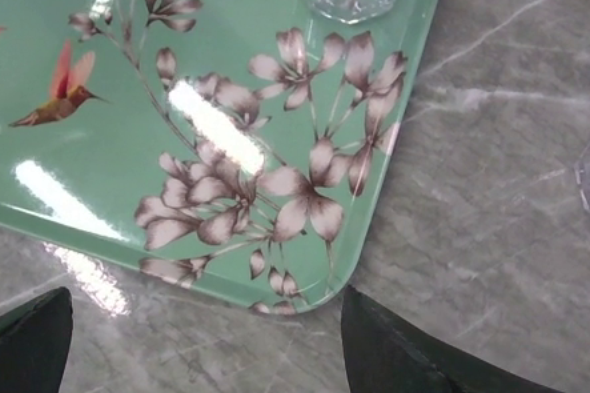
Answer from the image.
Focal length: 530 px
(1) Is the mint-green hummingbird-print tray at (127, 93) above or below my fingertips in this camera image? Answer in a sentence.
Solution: The mint-green hummingbird-print tray at (127, 93) appears above the fingertips in the camera image.
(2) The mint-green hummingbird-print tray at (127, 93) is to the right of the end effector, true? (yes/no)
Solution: No
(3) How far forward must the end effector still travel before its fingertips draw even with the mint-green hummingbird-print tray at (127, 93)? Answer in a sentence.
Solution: The forward offset of the mint-green hummingbird-print tray at (127, 93) from the gripper's fingertips along the approach axis is 8.0in.
